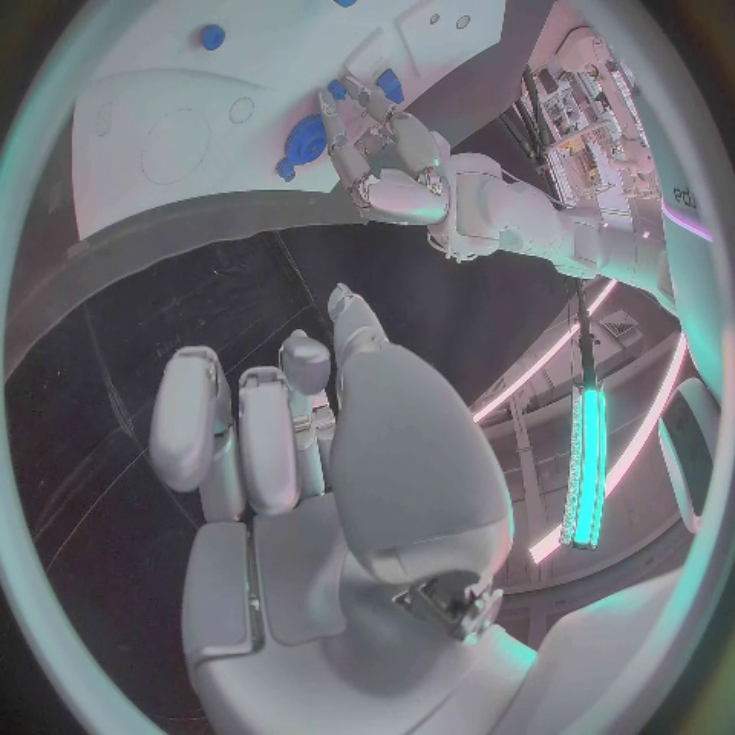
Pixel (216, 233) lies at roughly 228 millimetres from the camera.
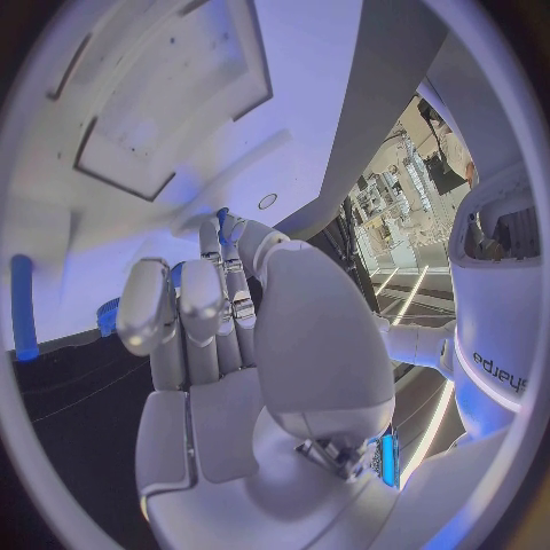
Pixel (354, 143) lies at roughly 145 millimetres from the camera.
